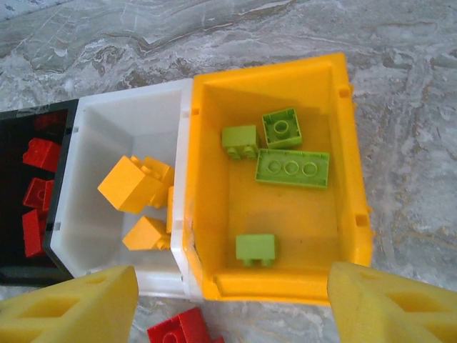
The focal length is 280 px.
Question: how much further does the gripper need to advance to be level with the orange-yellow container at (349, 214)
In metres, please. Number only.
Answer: 0.079

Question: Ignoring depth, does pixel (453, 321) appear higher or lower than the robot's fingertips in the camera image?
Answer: Lower.

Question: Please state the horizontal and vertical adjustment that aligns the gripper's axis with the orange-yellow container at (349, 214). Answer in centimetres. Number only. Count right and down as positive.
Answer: (7.6, 2.8)

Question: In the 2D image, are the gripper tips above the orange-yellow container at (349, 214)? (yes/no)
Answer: No.

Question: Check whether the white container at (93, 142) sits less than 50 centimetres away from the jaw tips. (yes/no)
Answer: Yes.

